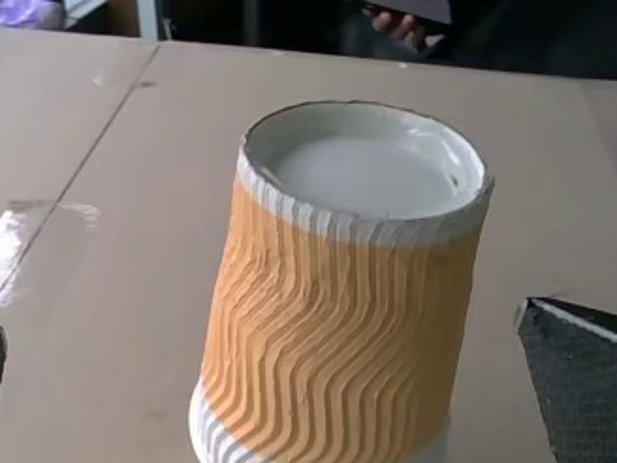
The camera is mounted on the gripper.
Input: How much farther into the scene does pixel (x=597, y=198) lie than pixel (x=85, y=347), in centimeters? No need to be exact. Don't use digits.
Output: sixteen centimetres
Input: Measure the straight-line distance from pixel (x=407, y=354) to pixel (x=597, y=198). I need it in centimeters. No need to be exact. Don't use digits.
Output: thirty-seven centimetres
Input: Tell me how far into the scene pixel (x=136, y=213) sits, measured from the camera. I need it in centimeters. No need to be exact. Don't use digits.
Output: forty-two centimetres
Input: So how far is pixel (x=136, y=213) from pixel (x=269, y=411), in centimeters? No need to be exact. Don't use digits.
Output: twenty-eight centimetres
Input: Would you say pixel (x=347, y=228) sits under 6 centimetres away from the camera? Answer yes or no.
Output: no
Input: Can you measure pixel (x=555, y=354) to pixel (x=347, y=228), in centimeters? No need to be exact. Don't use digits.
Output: six centimetres
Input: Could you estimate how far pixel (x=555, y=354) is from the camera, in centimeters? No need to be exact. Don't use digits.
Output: nine centimetres
